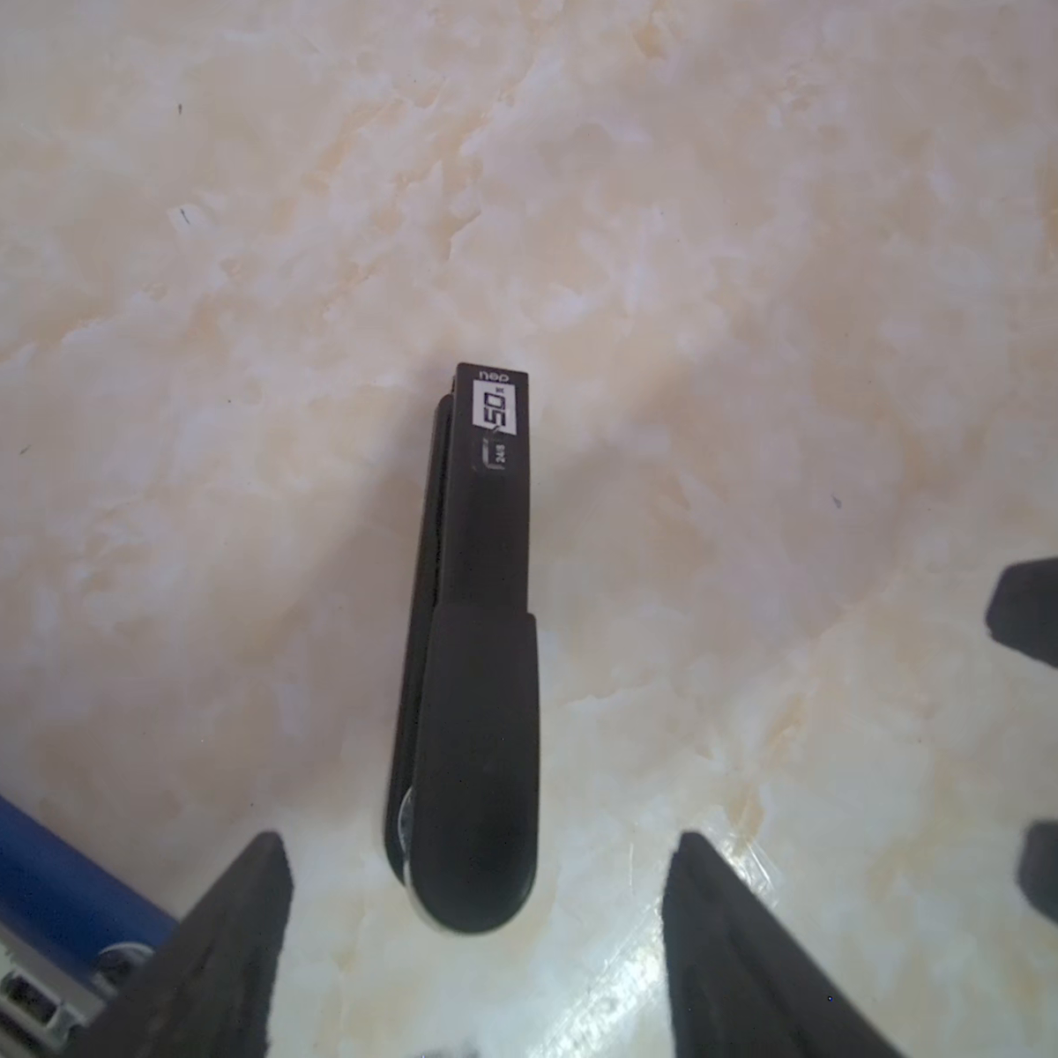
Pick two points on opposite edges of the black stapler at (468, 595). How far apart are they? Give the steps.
Actual size ≈ 14.0 cm
Edges: (457, 931), (476, 365)
Size in the image = sqrt((476 - 457)^2 + (931 - 365)^2) = 566 px
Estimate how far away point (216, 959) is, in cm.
6.9
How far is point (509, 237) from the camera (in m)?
0.241
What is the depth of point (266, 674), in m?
0.191
